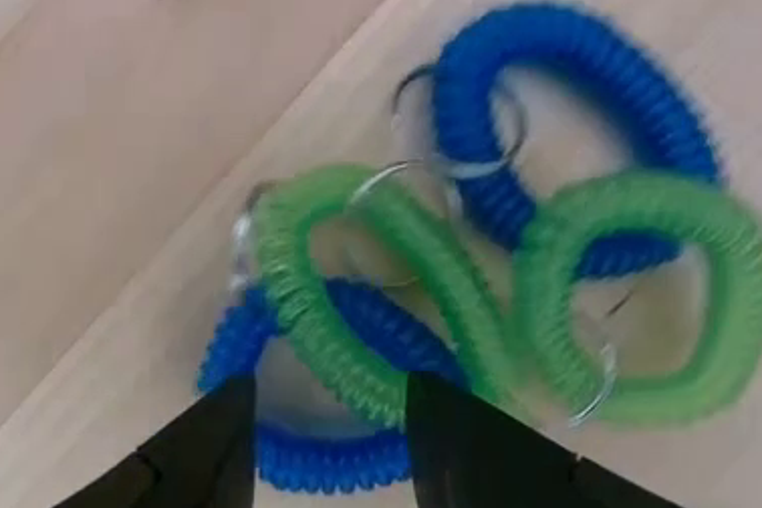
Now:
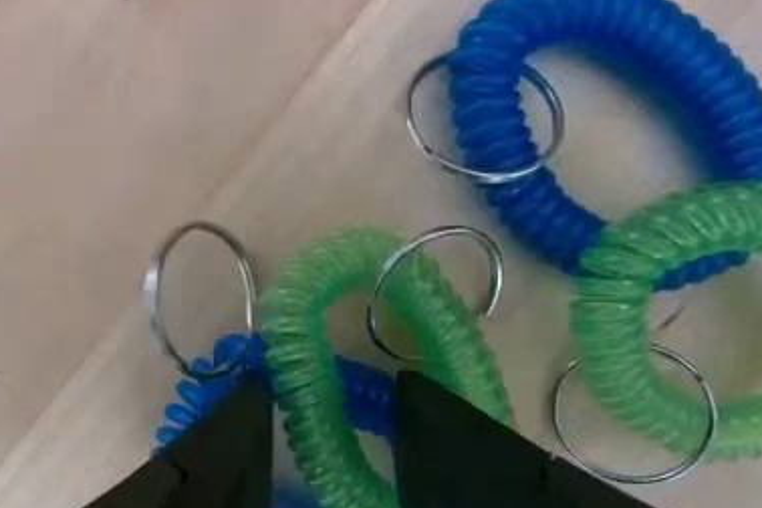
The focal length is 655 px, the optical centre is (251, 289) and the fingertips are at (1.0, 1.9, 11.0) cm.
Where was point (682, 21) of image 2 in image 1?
[630, 49]
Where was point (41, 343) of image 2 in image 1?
[69, 292]
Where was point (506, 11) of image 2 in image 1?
[482, 33]
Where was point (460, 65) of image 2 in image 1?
[441, 76]
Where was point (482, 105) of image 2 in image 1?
[458, 111]
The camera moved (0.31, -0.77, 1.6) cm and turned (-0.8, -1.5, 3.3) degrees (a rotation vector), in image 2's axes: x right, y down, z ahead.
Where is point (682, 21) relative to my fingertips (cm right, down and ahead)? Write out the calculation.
Same point in image 1: (630, 49)
Lens distortion: small
With the camera's turn undone = (630, 49) rotated by (0.8, 1.5, -3.3) degrees = (640, 12)
Disparity in x = 640 − 682 = -42 px
Pixels from centre = 640 − 251 = 389 px
Depth = (focal length × move right − pixels from centre × move ahead) ÷ disparity = (655 × 0.31 − 389 × 1.6) ÷ (-42) = (203.05 − 622.4) ÷ (-42) = -419.35 ÷ (-42) = 10.0 cm
Right of the camera = (x − centre x) × depth ÷ focal length = (682 − 251) × 10.0 ÷ 655 = 6.6 cm
Down from the camera = (y − centre y) × depth ÷ focal length = (21 − 289) × 10.0 ÷ 655 = -4.1 cm
Offset = (right, down, depth) − fingertips = (6.6, -4.1, 10.0) − (1.0, 1.9, 11.0) = (5.6, -6.0, -1.0) cm
Would closing now pinch that exact spot? no
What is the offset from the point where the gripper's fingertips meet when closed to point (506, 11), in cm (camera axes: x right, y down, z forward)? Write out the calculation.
Same point in image 1: (482, 33)
Lens distortion: small
With the camera's turn undone = (482, 33) rotated by (0.8, 1.5, -3.3) degrees = (487, 6)
Disparity in x = 487 − 506 = -19 px
Pixels from centre = 487 − 251 = 236 px
Depth = (focal length × move right − pixels from centre × move ahead) ÷ disparity = (655 × 0.31 − 236 × 1.6) ÷ (-19) = (203.05 − 377.6) ÷ (-19) = -174.55 ÷ (-19) = 9.2 cm
Right of the camera = (x − centre x) × depth ÷ focal length = (506 − 251) × 9.2 ÷ 655 = 3.6 cm
Down from the camera = (y − centre y) × depth ÷ focal length = (11 − 289) × 9.2 ÷ 655 = -3.9 cm
Offset = (right, down, depth) − fingertips = (3.6, -3.9, 9.2) − (1.0, 1.9, 11.0) = (2.6, -5.8, -1.8) cm
Would closing now pinch that exact spot? no
